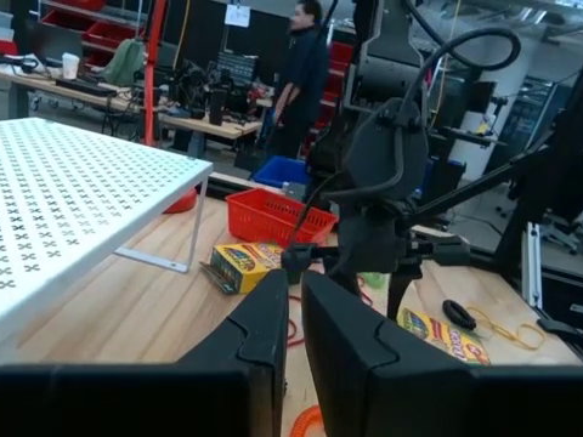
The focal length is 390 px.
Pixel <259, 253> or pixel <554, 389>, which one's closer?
pixel <554, 389>
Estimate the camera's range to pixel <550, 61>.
approximately 375.3 centimetres
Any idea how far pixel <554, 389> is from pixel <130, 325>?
approximately 37.4 centimetres
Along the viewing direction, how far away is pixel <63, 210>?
approximately 23.6 centimetres
